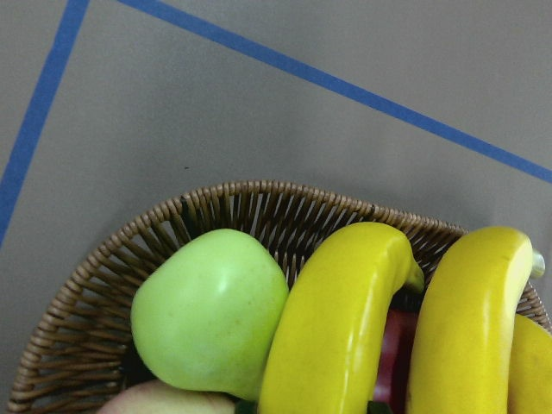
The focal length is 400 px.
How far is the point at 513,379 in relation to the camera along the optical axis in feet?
0.646

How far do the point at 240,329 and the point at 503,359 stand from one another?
106 millimetres

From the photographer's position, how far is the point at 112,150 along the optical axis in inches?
8.51

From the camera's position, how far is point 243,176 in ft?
0.783

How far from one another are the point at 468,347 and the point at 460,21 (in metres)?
0.245

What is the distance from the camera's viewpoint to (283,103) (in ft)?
0.817

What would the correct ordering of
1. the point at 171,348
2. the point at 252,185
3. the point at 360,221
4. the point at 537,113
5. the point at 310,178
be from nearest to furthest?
the point at 171,348
the point at 252,185
the point at 360,221
the point at 310,178
the point at 537,113

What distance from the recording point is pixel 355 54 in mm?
267

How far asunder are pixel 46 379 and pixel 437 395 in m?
0.163

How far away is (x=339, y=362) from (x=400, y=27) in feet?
0.789

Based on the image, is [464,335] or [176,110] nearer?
[464,335]

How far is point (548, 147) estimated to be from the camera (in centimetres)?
31.8

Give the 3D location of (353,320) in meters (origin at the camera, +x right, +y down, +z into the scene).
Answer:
(0.026, 0.039, 0.136)

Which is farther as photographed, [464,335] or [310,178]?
[310,178]

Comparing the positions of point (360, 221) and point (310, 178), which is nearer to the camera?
point (360, 221)

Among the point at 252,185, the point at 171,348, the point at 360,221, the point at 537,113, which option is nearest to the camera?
the point at 171,348

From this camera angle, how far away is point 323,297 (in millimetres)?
144

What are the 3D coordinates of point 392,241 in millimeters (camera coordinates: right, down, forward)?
(47, 15, 161)

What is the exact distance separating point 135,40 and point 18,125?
77mm

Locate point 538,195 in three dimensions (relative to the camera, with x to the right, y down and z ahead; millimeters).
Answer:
(207, -8, 313)

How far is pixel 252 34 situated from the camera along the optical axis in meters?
0.244

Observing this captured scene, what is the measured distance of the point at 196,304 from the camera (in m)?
0.154

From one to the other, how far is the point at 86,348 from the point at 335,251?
12.5cm
